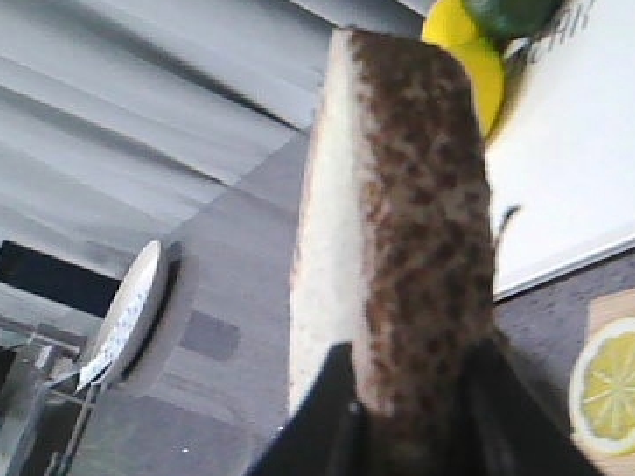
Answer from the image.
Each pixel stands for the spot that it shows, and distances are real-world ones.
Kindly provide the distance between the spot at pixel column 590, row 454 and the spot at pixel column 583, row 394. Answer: The distance is about 26 mm.
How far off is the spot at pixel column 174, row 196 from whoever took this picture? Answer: Looks like 1281 mm.
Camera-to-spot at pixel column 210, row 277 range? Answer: Close to 1090 mm.
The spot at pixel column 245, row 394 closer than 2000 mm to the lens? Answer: yes
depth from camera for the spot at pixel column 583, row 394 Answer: 376 mm, roughly.
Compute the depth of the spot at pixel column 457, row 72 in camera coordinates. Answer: Depth: 114 mm.
